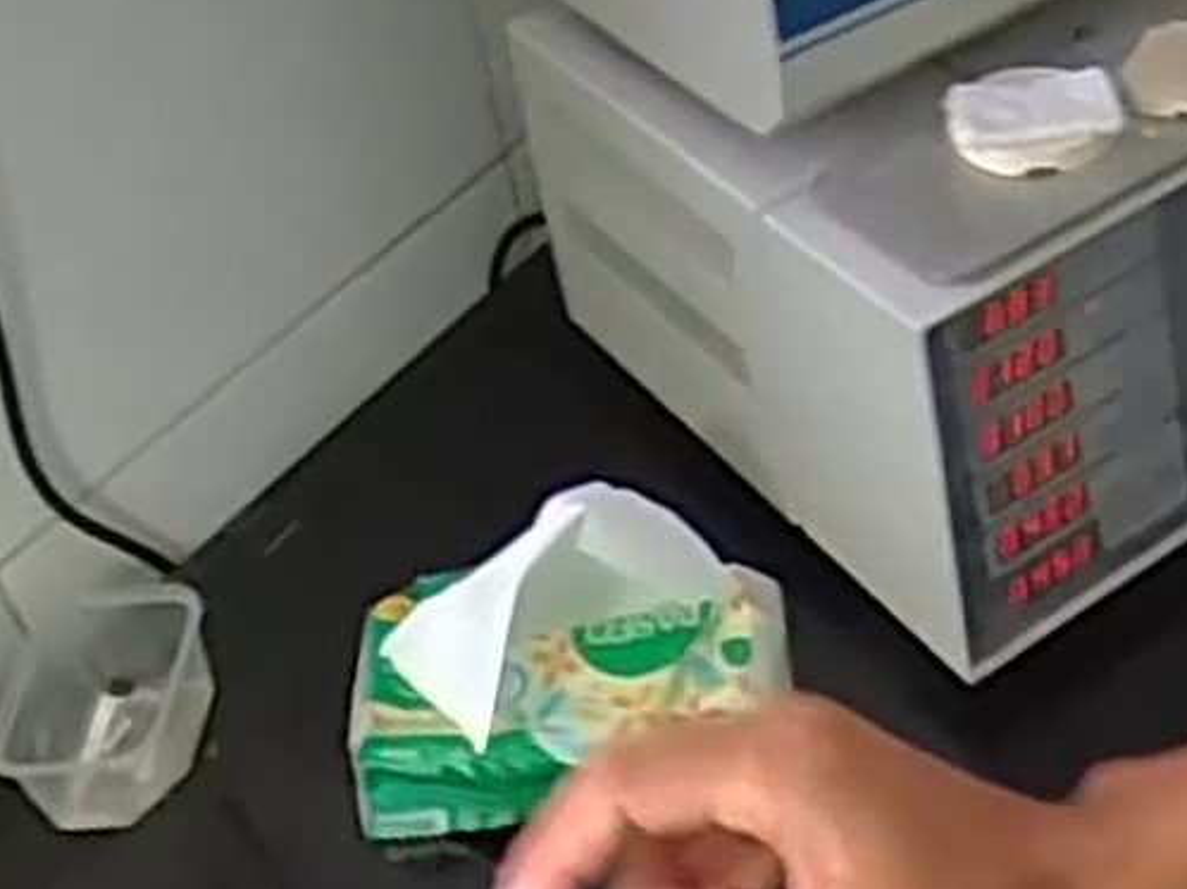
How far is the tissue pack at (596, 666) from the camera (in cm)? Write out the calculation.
Edge pixels: (354, 801), (779, 586)
Physical span ≈ 20.8 cm
Span in pixels = √((779 − 354)² + (801 − 586)²) = 476 px
Focal length ≈ 1790 px
Depth = focal length × physical span ÷ span in pixels = 1790 × 20.8 ÷ 476 = 78.2 cm
